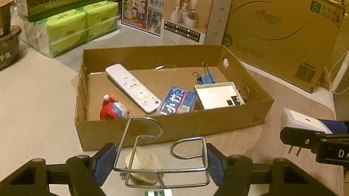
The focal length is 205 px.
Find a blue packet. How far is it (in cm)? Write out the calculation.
Position in the image: (179, 102)
Edge pixels: (163, 100), (193, 107)
Span in the image = sqrt((193 - 163)^2 + (107 - 100)^2) = 31 px
Real span ≈ 5.3 cm
Distance = focal length * real span / span in the image = 205 * 5.3 / 31 = 35.0 cm
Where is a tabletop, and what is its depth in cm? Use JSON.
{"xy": [14, 121], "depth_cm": 30.9}
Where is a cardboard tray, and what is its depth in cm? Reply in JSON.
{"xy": [174, 129], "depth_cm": 30.1}
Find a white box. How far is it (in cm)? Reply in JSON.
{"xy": [217, 94], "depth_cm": 37.5}
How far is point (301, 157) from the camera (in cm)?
31.1
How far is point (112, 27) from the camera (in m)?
0.623
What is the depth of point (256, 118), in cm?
35.0
